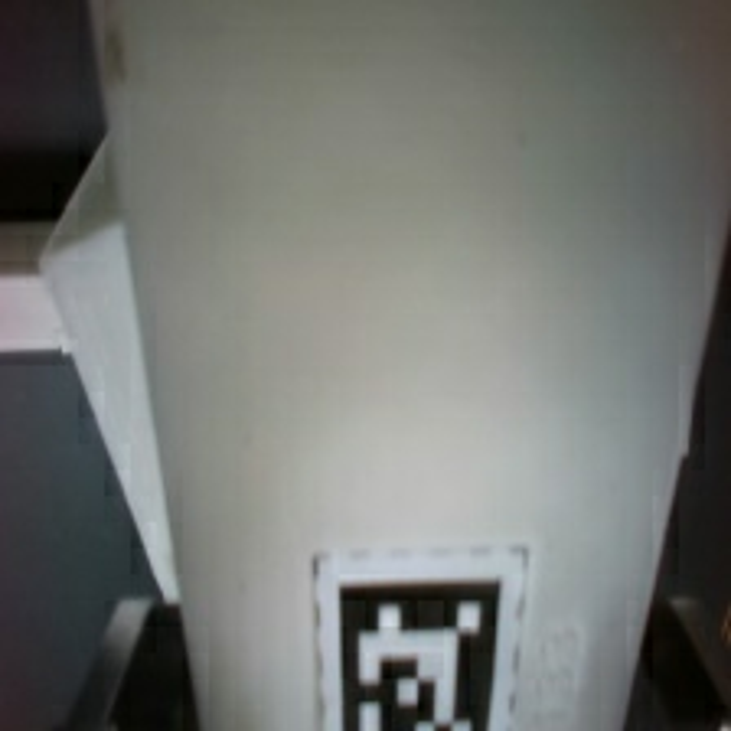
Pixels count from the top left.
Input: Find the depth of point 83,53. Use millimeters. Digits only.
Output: 212
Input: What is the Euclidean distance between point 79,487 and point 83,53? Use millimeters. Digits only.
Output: 137
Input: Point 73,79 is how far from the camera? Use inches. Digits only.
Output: 8.5
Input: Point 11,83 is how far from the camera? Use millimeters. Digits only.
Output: 213
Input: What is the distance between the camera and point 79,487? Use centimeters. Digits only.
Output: 28.3
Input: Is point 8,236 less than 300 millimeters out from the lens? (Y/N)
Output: Y
